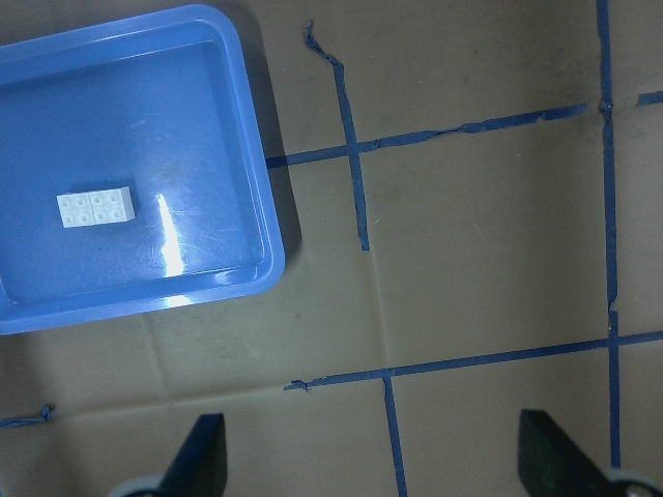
Q: Judge whether the blue tray at <207, 104> lies more than 20 cm away from the camera.
A. Yes
B. No
A: A
Q: Who's closer to the camera, the white blocks at <95, 207> or pixel <93, 385>?
A. the white blocks at <95, 207>
B. pixel <93, 385>
A: A
Q: Checking: how far is pixel <622, 113> from my camera right now?
A. 362.6 cm
B. 88.9 cm
C. 44.0 cm
D. 179.6 cm
A: C
Q: How far is pixel <241, 212> from me, looking through this camera?
A. 47.7 cm
B. 99.9 cm
C. 69.0 cm
A: A
